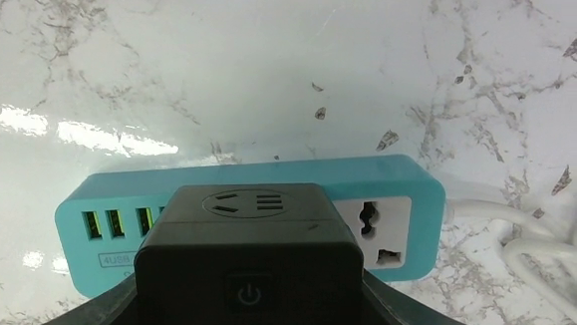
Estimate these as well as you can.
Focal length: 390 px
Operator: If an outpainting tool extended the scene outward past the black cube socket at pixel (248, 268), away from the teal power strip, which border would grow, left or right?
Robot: Right
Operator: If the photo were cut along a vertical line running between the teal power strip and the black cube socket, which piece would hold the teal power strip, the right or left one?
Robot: Left
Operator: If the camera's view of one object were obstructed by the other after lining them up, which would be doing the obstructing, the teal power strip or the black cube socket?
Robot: The black cube socket
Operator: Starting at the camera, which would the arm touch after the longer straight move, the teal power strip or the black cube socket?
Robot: The teal power strip
